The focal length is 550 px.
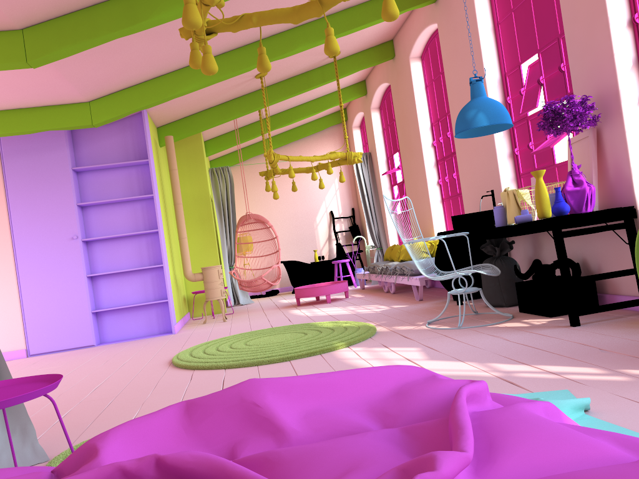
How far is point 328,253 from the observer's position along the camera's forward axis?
13.2 metres

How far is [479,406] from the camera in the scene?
1355 millimetres

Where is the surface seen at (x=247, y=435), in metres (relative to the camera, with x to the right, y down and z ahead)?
(-0.17, 0.45, 1.31)

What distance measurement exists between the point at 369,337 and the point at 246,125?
701cm

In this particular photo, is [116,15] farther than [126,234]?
No

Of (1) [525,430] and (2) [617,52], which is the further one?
(2) [617,52]

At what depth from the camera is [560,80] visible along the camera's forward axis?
17.2 feet

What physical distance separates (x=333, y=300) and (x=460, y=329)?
442 cm

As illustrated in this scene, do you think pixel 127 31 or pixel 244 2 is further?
pixel 244 2

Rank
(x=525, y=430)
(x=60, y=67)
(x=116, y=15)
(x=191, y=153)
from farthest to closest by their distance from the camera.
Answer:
1. (x=191, y=153)
2. (x=60, y=67)
3. (x=116, y=15)
4. (x=525, y=430)

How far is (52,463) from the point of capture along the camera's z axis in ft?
8.13

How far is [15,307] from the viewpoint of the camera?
23.1 ft

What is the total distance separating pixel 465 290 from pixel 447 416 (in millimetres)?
3596

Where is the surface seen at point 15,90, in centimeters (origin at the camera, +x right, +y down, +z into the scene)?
(-319, -163, 581)

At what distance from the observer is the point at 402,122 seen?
9.28 metres

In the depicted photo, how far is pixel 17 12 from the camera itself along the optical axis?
14.0 ft

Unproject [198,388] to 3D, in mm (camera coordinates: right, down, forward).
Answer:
(-824, 972, 3777)

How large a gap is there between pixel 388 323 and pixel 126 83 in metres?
4.06

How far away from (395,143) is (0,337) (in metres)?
7.22

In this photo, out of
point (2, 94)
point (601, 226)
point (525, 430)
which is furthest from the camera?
point (2, 94)

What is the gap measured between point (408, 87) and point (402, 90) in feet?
0.93

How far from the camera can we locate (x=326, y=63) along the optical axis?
892cm

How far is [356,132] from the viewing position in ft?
42.3
